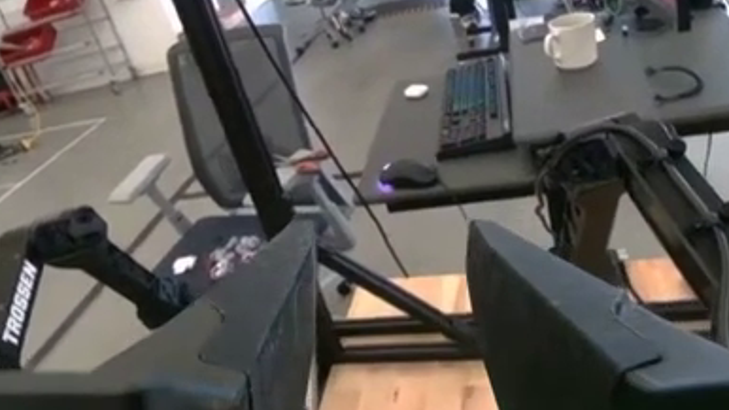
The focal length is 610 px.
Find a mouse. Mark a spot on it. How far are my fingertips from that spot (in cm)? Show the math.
Where the fingertips would meet: pixel (399, 242), depth ~ 10.9 cm
Mouse: pixel (406, 172), depth ~ 121.6 cm
Forward = object depth - fingertip depth = 121.6 - 10.9 = 110.7 cm
Right of the fingertips ~ 12.2 cm
Down from the fingertips ~ 5.1 cm
Total distance = sqrt(forward**2 + right**2 + down**2) = sqrt(110.7**2 + 12.2**2 + 5.1**2) = 111.5 cm
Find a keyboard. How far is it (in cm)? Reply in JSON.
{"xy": [478, 131], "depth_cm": 124.5}
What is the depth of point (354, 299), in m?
1.014
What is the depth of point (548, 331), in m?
0.075
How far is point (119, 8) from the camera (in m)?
5.465
